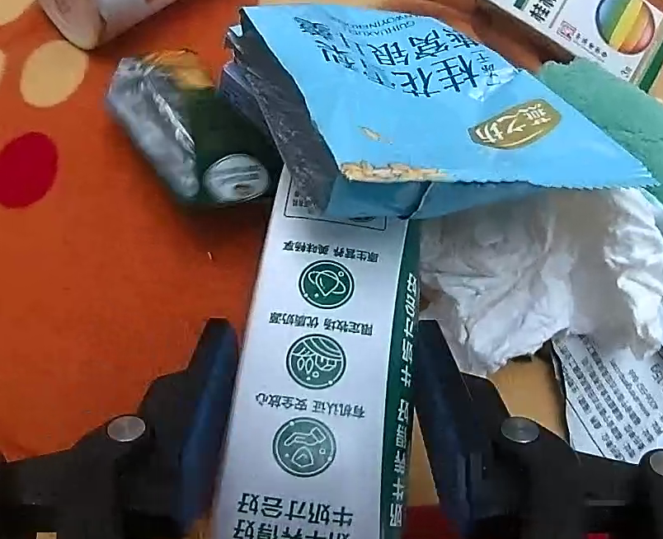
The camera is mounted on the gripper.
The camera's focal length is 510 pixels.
Prompt: If I'm looking through this camera, how far away is the spot at pixel (237,225)? Tell me briefly.
Response: It's about 6.5 inches away.

Prompt: farther from camera: the spot at pixel (412,253) or the spot at pixel (171,24)? Tell me briefly.
Response: I think the spot at pixel (171,24).

Prompt: Which one's nearer, the spot at pixel (62,374) or the spot at pixel (213,447)? Tell me briefly.
Response: The nearer one is the spot at pixel (213,447).

Prompt: What's the range from the camera to the spot at pixel (413,536)? Tell me briefly.
Response: The depth is 5.2 inches.

Prompt: Estimate the distance that separates the spot at pixel (213,447) and the spot at pixel (171,24). Tell me briefly.
Response: approx 7.3 inches

Prompt: quick q: the spot at pixel (353,227) under 2 inches from the cam?
Response: no

Prompt: Not the pixel distance, the real one: how far is the spot at pixel (237,225) from the spot at pixel (412,253)? Tell me briefly.
Response: It's about 2.8 inches.

